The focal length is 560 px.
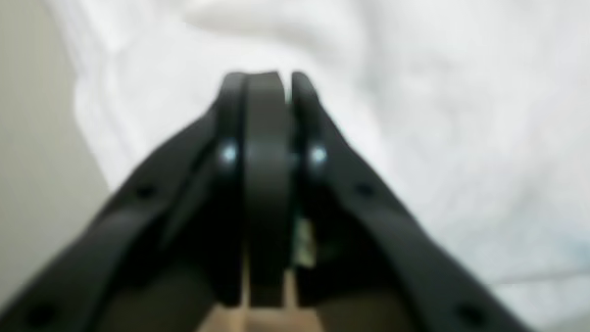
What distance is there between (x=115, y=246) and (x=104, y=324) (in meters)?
0.012

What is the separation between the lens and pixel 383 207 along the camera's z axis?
0.085 metres

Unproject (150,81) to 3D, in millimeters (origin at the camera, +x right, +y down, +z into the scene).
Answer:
(-42, -24, 156)

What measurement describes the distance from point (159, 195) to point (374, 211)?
33 mm

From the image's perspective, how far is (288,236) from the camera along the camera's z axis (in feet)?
0.327

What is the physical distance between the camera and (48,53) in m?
0.174

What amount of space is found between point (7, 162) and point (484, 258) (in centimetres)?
16.8

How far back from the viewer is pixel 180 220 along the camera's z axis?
0.084 m

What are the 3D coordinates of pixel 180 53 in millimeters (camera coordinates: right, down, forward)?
(-32, -31, 149)

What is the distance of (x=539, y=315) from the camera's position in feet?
0.407

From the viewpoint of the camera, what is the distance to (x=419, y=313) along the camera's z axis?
0.066 metres

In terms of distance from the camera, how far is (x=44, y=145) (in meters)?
0.187

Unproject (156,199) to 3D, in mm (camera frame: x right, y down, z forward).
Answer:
(-22, 5, 85)

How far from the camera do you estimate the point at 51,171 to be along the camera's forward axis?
189 millimetres

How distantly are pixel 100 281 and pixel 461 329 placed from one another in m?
0.043

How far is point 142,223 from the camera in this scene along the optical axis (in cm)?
7.9

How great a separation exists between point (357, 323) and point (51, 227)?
0.147 m

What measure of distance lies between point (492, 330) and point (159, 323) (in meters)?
0.047
